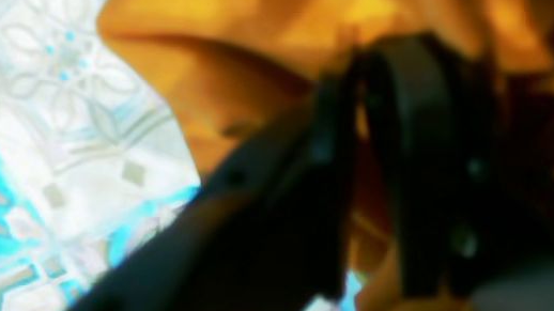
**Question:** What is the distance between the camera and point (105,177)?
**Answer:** 18.8 centimetres

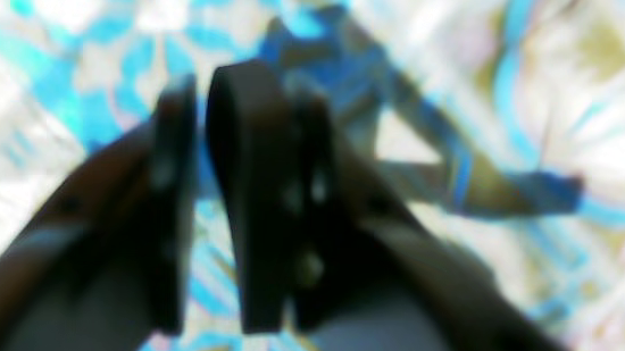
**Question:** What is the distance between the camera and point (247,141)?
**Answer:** 9.1 centimetres

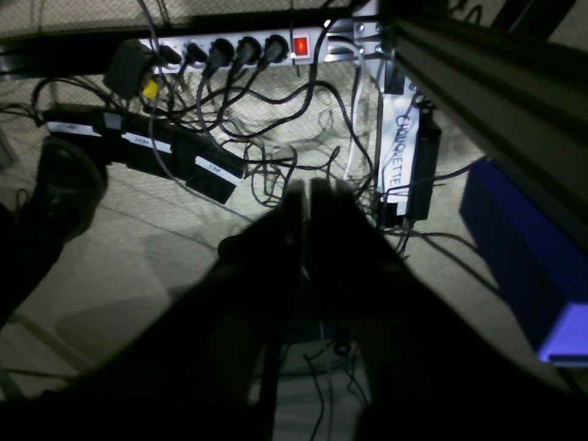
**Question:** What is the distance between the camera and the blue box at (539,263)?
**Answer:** 15.7 centimetres

